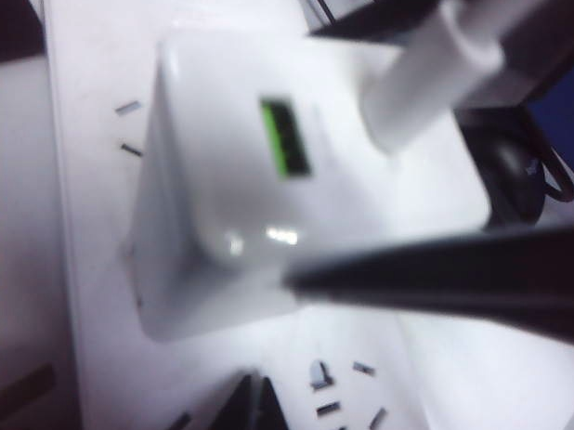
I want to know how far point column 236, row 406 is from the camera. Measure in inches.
3.3
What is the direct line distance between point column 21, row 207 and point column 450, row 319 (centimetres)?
16.6
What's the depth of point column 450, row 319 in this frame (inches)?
7.2
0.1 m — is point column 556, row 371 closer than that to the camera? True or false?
false
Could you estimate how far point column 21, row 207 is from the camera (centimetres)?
12.7
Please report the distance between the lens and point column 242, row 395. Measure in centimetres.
8.9
